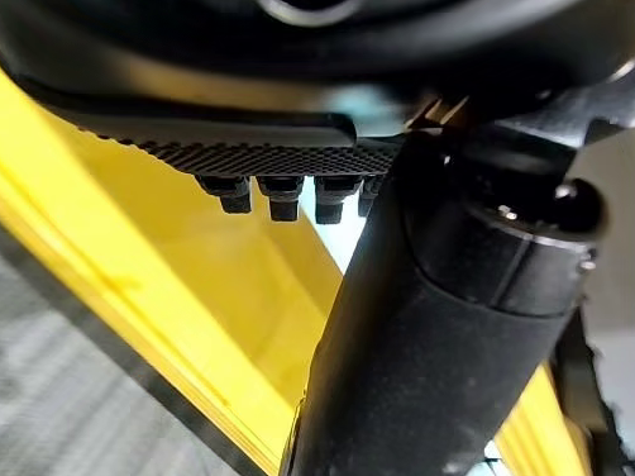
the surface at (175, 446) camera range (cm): 66.7
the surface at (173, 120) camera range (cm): 6.6
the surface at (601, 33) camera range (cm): 5.1
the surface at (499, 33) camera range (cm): 5.1
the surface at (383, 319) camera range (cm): 6.5
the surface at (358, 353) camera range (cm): 6.8
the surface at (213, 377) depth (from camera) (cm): 52.9
